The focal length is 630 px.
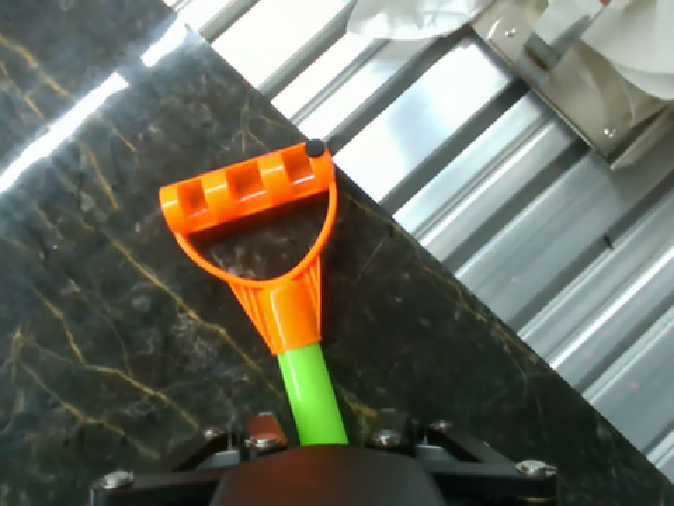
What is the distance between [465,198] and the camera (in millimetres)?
297

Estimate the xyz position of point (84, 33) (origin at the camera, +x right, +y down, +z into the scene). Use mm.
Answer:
(-121, -106, 306)

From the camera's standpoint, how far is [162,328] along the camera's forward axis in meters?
0.29

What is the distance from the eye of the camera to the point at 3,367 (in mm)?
291

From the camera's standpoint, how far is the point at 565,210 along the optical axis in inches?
11.64

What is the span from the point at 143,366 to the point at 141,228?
63 mm

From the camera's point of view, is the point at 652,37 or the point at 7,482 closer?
the point at 652,37

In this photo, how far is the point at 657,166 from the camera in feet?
0.97

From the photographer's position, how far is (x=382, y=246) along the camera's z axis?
29.4 cm

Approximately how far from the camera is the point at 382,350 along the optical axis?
289mm

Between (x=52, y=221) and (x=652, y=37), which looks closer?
(x=652, y=37)

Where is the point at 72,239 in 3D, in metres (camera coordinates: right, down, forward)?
(-0.123, -0.006, 0.296)

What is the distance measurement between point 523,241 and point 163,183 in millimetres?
170

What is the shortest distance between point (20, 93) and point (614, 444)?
318 millimetres

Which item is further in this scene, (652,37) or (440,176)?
(440,176)

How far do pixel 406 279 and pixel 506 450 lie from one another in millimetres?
87

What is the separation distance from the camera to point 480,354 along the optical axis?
0.29 meters

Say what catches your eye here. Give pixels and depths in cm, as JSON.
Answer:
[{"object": "handle", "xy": [254, 211], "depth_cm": 28.3}, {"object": "green shaft", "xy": [311, 401], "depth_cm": 26.5}]
